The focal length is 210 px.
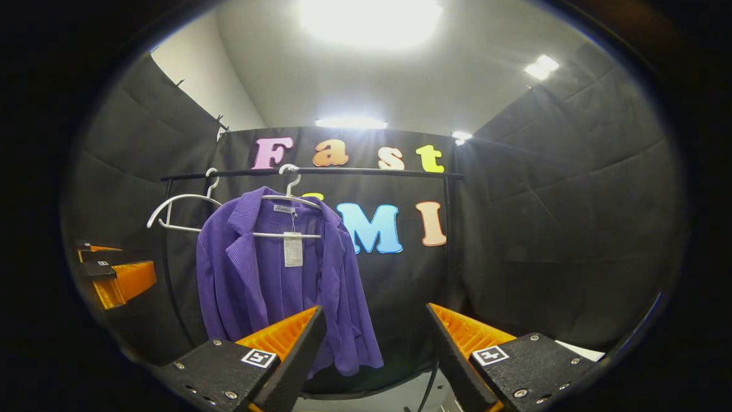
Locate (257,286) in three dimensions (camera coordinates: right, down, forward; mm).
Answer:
(-199, 160, 304)

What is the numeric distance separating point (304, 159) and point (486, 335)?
1.305 meters

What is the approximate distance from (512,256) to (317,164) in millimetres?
1210

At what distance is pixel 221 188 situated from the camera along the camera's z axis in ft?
3.460

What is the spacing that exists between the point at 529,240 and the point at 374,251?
74.8cm

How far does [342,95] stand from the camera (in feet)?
7.864

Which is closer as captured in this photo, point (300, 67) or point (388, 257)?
point (388, 257)

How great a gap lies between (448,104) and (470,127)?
757 mm

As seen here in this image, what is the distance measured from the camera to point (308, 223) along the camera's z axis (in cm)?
50.2

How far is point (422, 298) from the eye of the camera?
3.162 feet

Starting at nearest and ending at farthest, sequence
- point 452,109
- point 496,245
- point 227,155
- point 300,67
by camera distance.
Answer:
point 496,245 → point 227,155 → point 300,67 → point 452,109

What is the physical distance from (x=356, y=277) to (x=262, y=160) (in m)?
1.079

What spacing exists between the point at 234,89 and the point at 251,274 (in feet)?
9.294

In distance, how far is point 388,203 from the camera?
1121 millimetres

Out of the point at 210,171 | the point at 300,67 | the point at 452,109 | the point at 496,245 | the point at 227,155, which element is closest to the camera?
the point at 210,171

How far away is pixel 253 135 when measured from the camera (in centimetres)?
124.1

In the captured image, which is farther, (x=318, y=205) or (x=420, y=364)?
(x=420, y=364)

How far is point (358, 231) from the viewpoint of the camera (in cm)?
103.3

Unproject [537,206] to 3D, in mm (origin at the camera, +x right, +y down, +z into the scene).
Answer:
(726, -12, 639)

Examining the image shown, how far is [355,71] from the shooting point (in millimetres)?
1936

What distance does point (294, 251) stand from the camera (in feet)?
1.460

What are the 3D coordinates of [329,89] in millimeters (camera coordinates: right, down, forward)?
(-502, -1752, 2265)

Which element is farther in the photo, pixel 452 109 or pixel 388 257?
pixel 452 109
